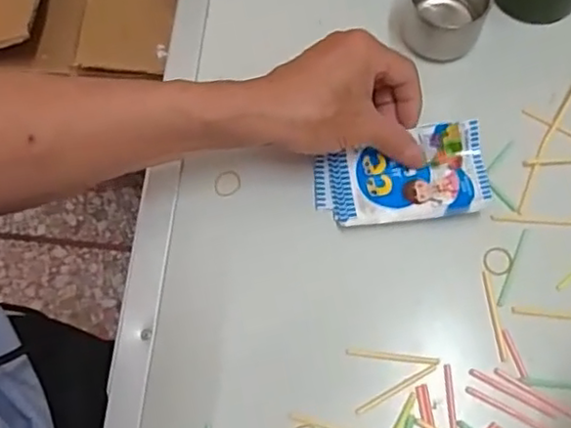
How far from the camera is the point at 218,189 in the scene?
48.0 cm

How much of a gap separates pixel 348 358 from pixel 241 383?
76 millimetres

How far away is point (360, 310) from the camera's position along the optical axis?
45.1 centimetres

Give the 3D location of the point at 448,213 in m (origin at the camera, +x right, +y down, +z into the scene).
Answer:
(0.116, 0.000, 0.452)

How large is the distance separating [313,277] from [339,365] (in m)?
0.066

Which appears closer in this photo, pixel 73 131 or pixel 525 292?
pixel 73 131

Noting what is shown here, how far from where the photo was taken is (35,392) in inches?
16.11

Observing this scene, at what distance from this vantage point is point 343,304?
0.453m

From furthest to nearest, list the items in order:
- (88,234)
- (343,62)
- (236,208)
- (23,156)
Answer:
1. (88,234)
2. (236,208)
3. (343,62)
4. (23,156)

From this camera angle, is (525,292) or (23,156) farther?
(525,292)

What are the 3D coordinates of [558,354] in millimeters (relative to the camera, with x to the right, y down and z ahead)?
(187, 96, 431)

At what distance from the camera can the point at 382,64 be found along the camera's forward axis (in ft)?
1.398

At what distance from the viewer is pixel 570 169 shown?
0.474m

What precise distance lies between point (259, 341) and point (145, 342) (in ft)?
0.262

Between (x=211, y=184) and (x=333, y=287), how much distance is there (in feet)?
0.394

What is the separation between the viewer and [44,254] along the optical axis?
46.80 inches

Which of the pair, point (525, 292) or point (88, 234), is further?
point (88, 234)

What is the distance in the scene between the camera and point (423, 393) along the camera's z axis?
42.6cm

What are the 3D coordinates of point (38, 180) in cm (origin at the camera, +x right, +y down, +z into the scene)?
(-14.8, -2.0, 38.5)

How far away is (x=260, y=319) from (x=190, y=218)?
0.092m

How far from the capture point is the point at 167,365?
0.442 meters

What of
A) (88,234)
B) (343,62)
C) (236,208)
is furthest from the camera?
(88,234)

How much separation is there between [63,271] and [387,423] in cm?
89.9
